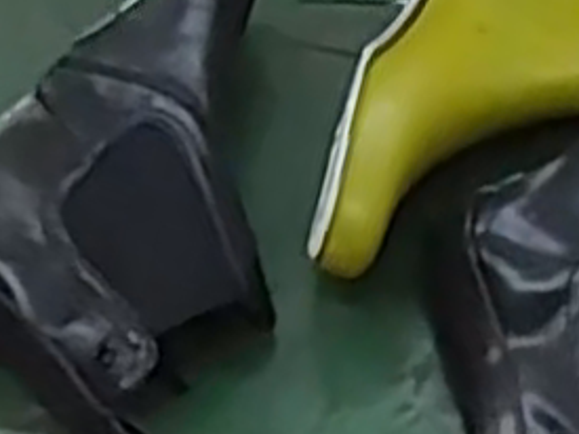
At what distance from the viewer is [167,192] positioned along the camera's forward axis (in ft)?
2.093

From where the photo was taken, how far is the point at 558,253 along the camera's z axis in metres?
0.592

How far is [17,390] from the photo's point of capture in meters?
0.646

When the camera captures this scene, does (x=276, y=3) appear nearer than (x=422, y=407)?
No

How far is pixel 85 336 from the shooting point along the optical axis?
23.86 inches

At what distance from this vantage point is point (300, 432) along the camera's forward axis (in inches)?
24.22

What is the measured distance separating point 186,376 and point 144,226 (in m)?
0.065

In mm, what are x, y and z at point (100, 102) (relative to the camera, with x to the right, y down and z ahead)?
(-82, -50, 656)

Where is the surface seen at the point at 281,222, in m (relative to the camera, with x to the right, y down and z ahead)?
(-0.004, 0.002, 0.676)

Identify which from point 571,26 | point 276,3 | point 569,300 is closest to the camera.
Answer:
point 569,300

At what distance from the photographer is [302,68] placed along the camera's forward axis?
2.488 ft

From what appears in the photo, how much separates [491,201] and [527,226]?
0.067 feet

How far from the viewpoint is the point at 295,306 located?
25.70 inches

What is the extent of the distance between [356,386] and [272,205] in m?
0.100

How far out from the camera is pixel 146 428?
0.617 metres

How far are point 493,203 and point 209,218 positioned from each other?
0.120m

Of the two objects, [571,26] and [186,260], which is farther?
[571,26]

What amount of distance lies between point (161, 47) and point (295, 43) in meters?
0.111

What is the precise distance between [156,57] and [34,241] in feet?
0.332

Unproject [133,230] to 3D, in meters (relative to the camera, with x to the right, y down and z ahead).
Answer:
(-0.064, 0.005, 0.631)

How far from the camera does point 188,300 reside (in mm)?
620

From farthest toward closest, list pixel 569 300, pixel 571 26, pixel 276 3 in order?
pixel 276 3
pixel 571 26
pixel 569 300
